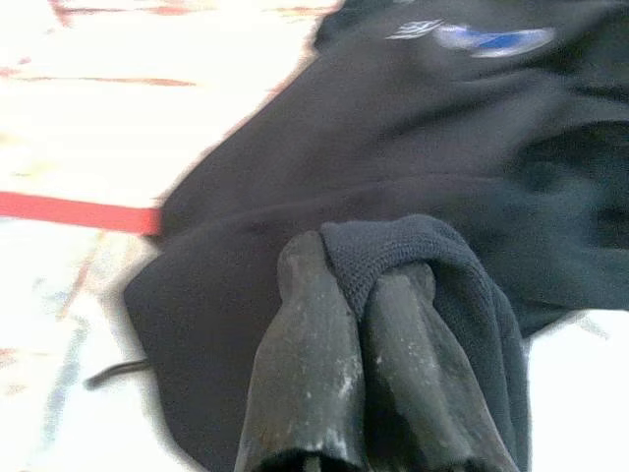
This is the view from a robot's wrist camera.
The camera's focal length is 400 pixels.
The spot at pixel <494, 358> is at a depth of 9.6 centimeters.
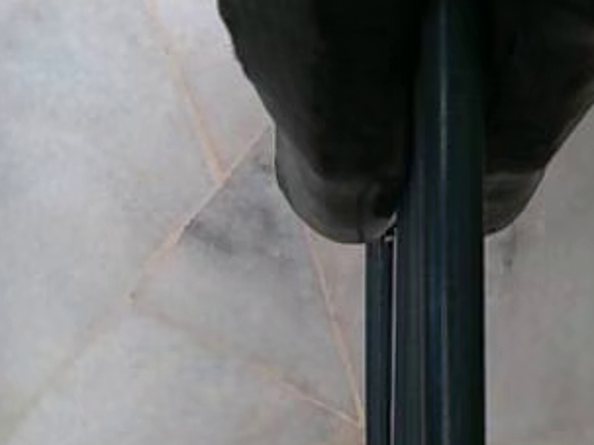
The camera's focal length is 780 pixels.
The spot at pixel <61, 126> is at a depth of 65.3 centimeters.
